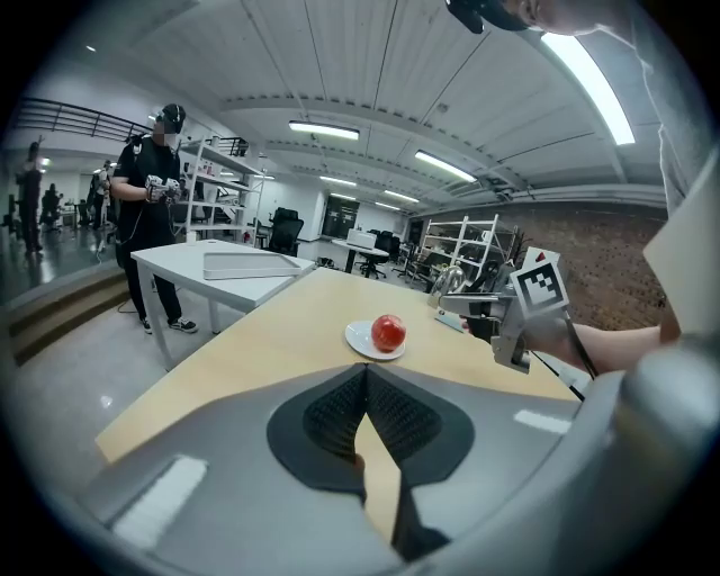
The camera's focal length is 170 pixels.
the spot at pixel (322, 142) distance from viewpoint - 3.16 meters
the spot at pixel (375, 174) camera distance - 4.57 meters
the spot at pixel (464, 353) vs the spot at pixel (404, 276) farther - the spot at pixel (404, 276)
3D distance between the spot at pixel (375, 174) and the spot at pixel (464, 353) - 5.39 meters
